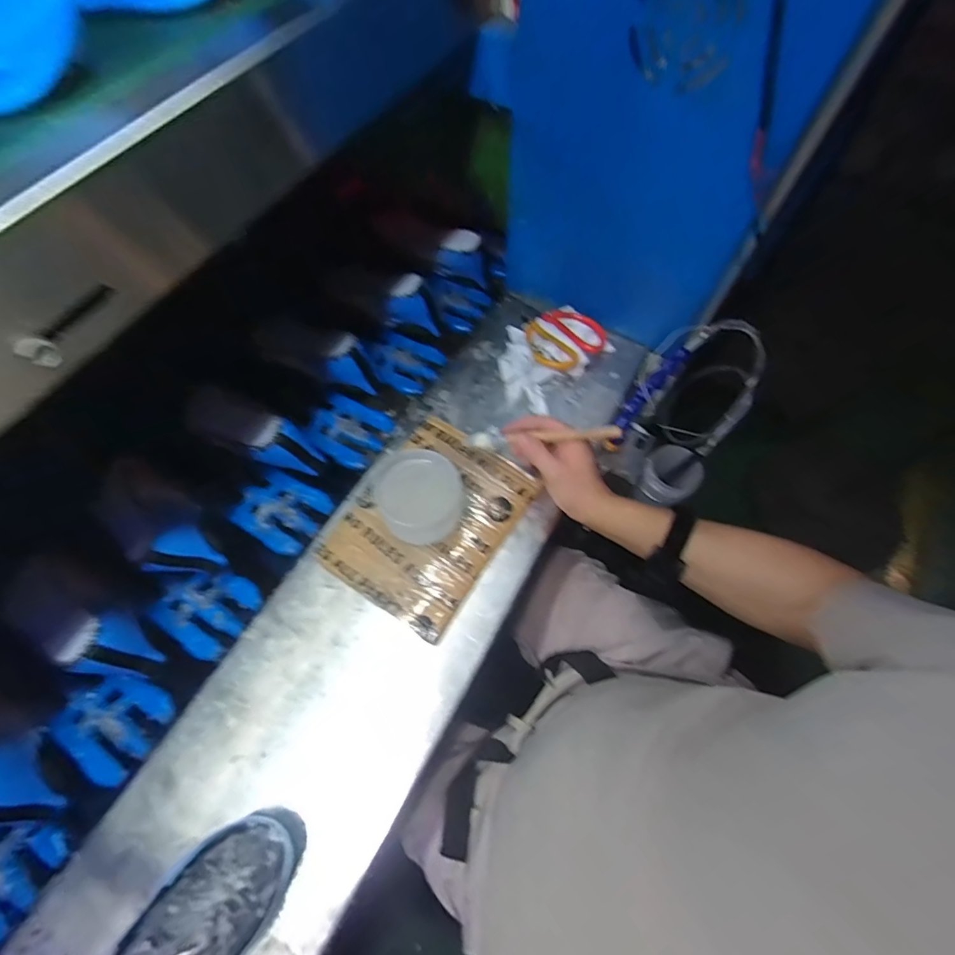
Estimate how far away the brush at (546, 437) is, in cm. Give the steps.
Edge pixels: (467, 442), (622, 433)
True span parallel to the image plane ≈ 17.5 cm
Apparent span = √((622 - 467)² + (442 - 433)²) = 155 px
Focal length ≈ 460 px
Distance = focal length × true span / apparent span = 460 × 17.5 / 155 = 51.9 cm
